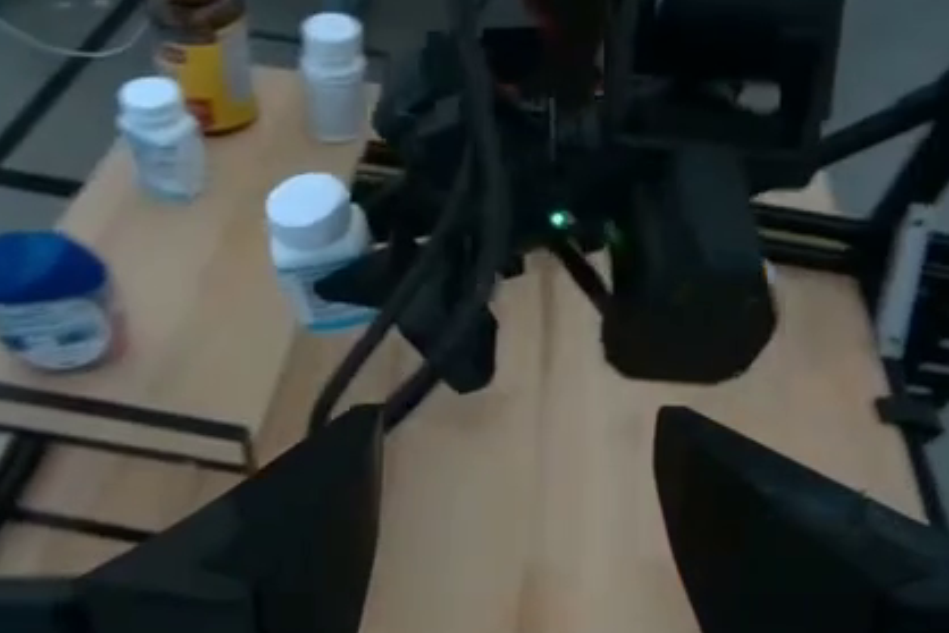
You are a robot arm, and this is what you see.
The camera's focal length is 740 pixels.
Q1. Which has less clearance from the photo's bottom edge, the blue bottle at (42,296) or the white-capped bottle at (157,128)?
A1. The blue bottle

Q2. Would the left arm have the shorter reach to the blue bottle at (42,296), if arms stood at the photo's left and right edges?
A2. Yes

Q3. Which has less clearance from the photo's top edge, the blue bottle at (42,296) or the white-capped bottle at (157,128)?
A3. The white-capped bottle

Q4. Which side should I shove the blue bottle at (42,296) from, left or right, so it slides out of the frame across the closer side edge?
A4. Right

